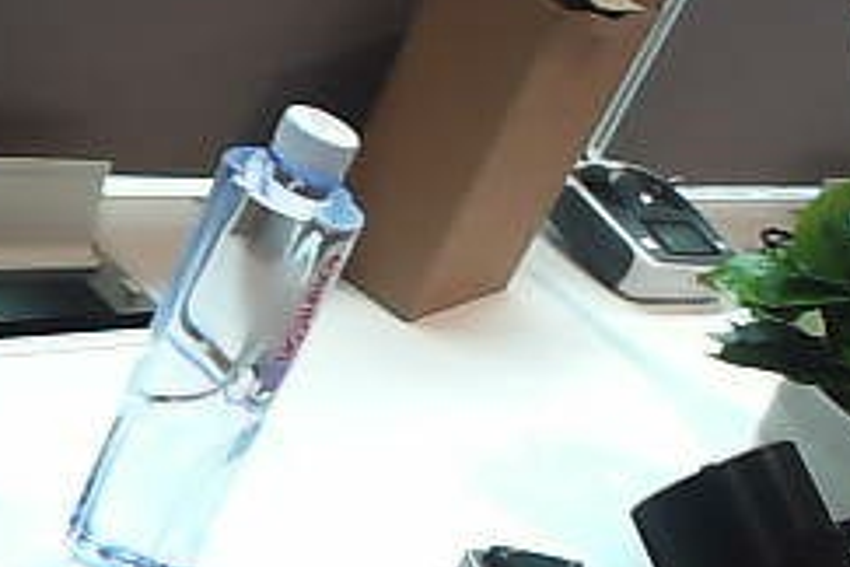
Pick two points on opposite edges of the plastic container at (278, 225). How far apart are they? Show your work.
Physical size ≈ 6.0 cm
Edge pixels: (154, 319), (282, 383)
Size in pixels = √((282 − 154)² + (383 − 319)²) = 143 px
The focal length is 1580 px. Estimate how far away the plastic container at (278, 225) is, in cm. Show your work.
Depth = focal length × physical size ÷ size in pixels = 1580 × 6.0 ÷ 143 = 66.3 cm
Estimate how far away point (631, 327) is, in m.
1.269
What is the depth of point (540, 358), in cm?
114.1
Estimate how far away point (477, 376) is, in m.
1.074
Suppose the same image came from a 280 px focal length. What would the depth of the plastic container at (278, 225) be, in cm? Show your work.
Depth = focal length × physical size ÷ size in pixels = 280 × 6.0 ÷ 143 = 11.7 cm
